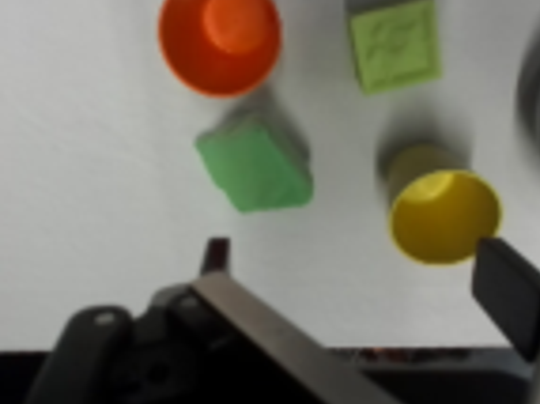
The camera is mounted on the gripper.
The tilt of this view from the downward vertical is 27°.
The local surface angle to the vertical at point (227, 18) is 89°.
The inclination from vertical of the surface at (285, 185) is 71°.
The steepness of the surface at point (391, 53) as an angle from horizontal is 1°.
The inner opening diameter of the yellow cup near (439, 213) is 7.7 cm.
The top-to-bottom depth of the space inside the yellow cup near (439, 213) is 7.4 cm.
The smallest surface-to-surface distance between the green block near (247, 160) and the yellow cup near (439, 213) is 5.6 cm.
